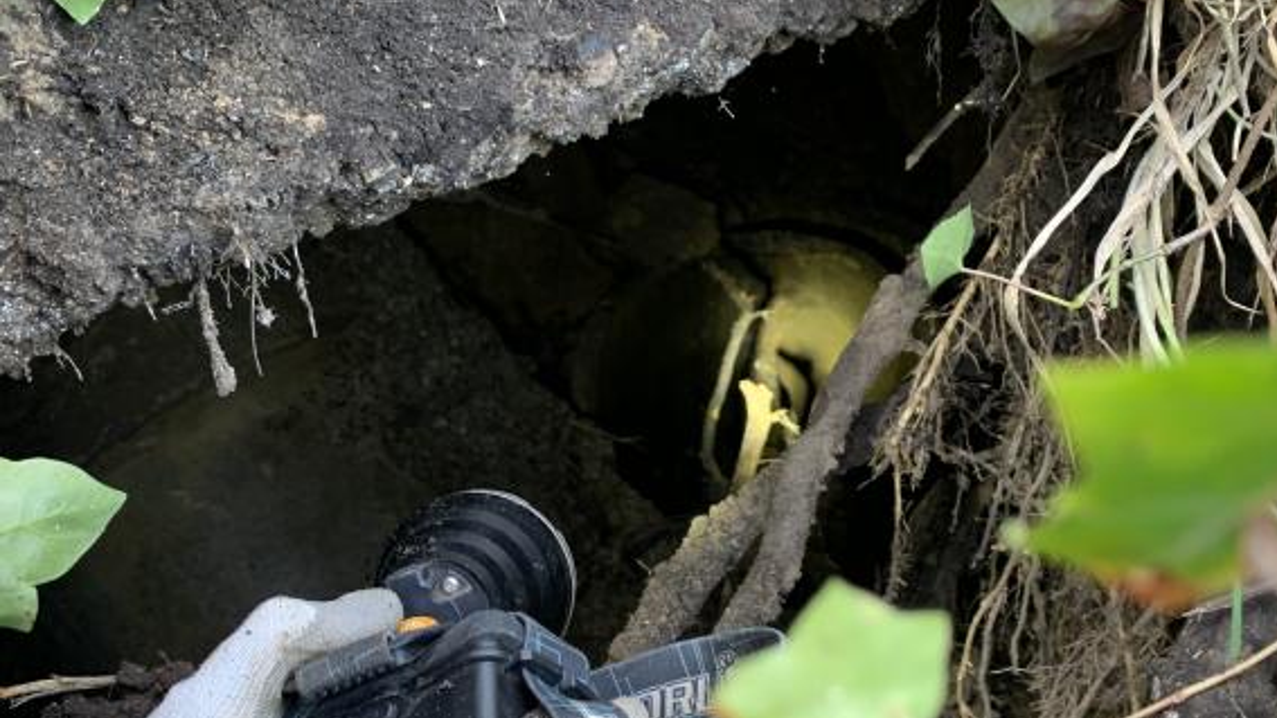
Camera distance of the exposed tree root @ <818, 444>? Give it in m.

Estimated at 0.973 m.

How much is the distance from the green ivy leaf @ <843, 680> to the exposed tree root @ <818, 444>? Give it in m.

Estimated: 0.517 m.

Could you estimate how far pixel <260, 408> is from the camera? Give it in m.

Maybe 1.326 m.

how far between pixel <480, 147> and pixel <260, 408>
Give it in m.

0.514 m

Pick the nearer of the green ivy leaf @ <843, 680> and pixel <832, 7>.

I'd say the green ivy leaf @ <843, 680>.

How far is pixel <426, 604> from where the picture was taken? Give it in m.

Around 0.943 m.

